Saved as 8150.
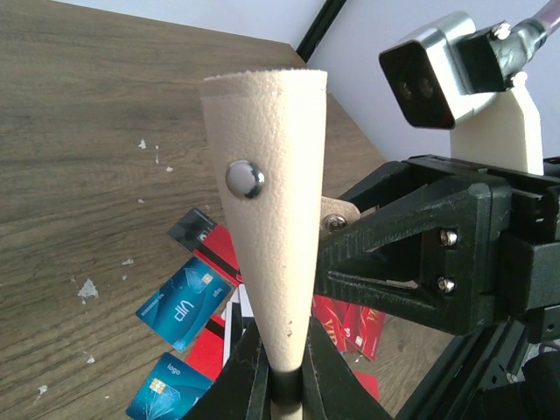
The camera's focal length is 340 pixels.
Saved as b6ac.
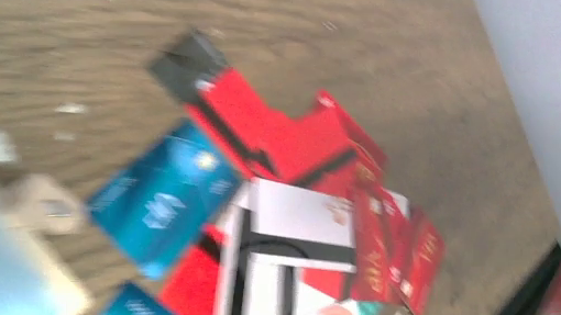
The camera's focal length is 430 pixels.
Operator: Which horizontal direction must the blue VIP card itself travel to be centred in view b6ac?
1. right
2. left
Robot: 1. right
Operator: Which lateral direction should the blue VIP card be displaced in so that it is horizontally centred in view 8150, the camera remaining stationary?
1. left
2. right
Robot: 2. right
